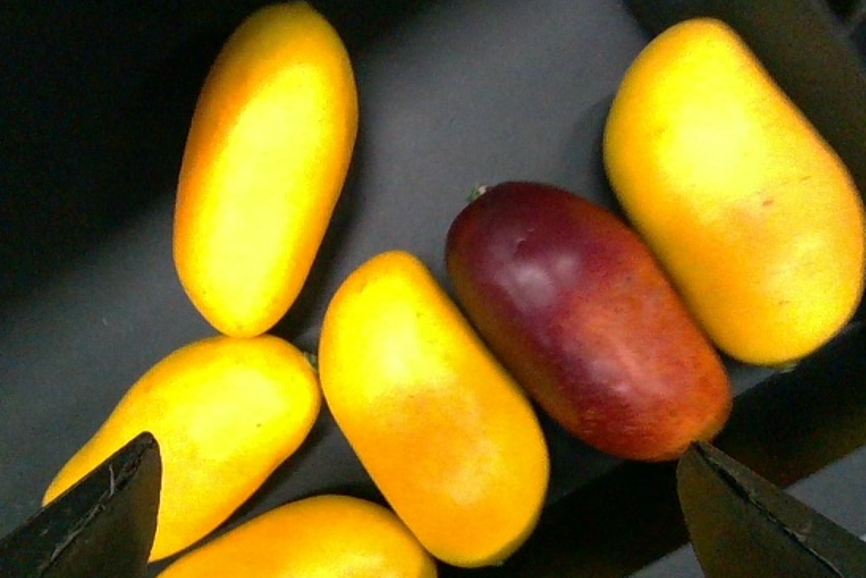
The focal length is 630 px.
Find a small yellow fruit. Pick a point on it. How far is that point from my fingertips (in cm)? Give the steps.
Where the fingertips would meet: pixel (417, 461), depth ≈ 10.0 cm
Small yellow fruit: pixel (228, 406), depth ≈ 21.1 cm
Ahead = object depth - fingertip depth = 21.1 - 10.0 = 11.1 cm
Right of the fingertips ≈ -5.4 cm
Down from the fingertips ≈ 0.6 cm
Distance = sqrt(ahead^2 + right^2 + down^2) = sqrt(11.1^2 + (-5.4)^2 + 0.6^2) = 12.4 cm
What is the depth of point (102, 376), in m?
0.258
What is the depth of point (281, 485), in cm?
24.6
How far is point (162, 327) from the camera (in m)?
0.253
